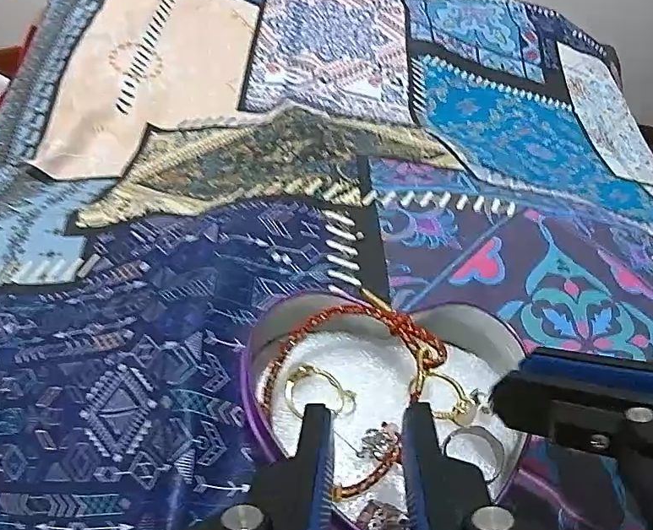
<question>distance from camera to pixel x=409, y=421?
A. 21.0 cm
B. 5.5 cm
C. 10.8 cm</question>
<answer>C.</answer>
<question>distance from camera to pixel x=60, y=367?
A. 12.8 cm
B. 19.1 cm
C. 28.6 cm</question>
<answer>B.</answer>
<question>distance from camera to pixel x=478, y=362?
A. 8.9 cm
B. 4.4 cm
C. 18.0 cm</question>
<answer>C.</answer>
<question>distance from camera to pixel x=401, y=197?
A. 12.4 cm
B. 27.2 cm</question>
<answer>B.</answer>
